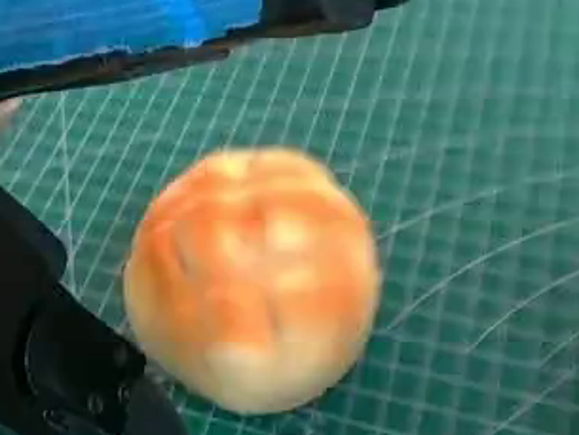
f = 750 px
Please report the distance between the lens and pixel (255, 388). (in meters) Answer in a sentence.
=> It's roughly 0.197 meters from the lens.
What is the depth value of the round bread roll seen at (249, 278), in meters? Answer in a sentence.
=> The depth is 0.194 meters.
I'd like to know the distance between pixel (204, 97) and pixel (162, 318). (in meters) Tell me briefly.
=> Just about 0.110 meters.
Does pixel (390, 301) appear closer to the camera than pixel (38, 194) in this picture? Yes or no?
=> yes
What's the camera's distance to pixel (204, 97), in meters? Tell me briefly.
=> 0.286 meters, roughly.
